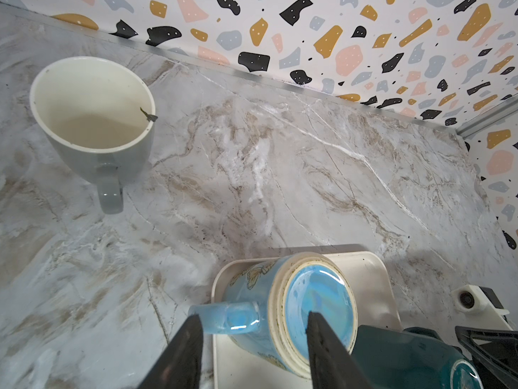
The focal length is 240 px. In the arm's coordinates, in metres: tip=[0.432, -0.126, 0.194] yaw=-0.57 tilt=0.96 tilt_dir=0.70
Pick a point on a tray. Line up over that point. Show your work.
Tray: pixel (245, 374)
Spot straight below the gripper: (184, 320)
Error right in the image ≈ 0.068 m
Error up in the image ≈ -0.049 m
Image right, in the arm's axes = (cos(yaw), sin(yaw)) = (cos(-0.57), sin(-0.57)) = (0.842, -0.540)
Image up, in the arm's axes = (-sin(yaw), cos(yaw)) = (0.540, 0.842)
Move = error right × image right + error up × image up = 0.068 × (0.842, -0.540) + (-0.049) × (0.540, 0.842) = (0.031, -0.078) m
New position = tip + move = (0.432, -0.126) + (0.031, -0.078) = (0.463, -0.204) m
Distance to move = √(0.031² + (-0.078)²) = 0.084 m
Lined up already (within 0.02 m)? 0.084 ≥ 0.02, so no
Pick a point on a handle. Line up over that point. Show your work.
Handle: pixel (226, 318)
Spot straight below the gripper: (184, 320)
Error right in the image ≈ 0.015 m
Error up in the image ≈ 0.003 m
Image right, in the arm's axes = (cos(yaw), sin(yaw)) = (cos(-0.57), sin(-0.57)) = (0.842, -0.540)
Image up, in the arm's axes = (-sin(yaw), cos(yaw)) = (0.540, 0.842)
Move = error right × image right + error up × image up = 0.015 × (0.842, -0.540) + 0.003 × (0.540, 0.842) = (0.014, -0.006) m
New position = tip + move = (0.432, -0.126) + (0.014, -0.006) = (0.446, -0.132) m
Distance to move = √(0.014² + (-0.006)²) = 0.015 m
Lined up already (within 0.02 m)? 0.015 < 0.02, so yes
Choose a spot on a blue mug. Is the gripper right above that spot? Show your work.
Blue mug: pixel (271, 295)
Spot straight below the gripper: (184, 320)
Error right in the image ≈ 0.044 m
Error up in the image ≈ 0.017 m
Image right, in the arm's axes = (cos(yaw), sin(yaw)) = (cos(-0.57), sin(-0.57)) = (0.842, -0.540)
Image up, in the arm's axes = (-sin(yaw), cos(yaw)) = (0.540, 0.842)
Move = error right × image right + error up × image up = 0.044 × (0.842, -0.540) + 0.017 × (0.540, 0.842) = (0.046, -0.009) m
New position = tip + move = (0.432, -0.126) + (0.046, -0.009) = (0.478, -0.135) m
Distance to move = √(0.046² + (-0.009)²) = 0.047 m
Lined up (within 0.02 m)? 0.047 ≥ 0.02, so no
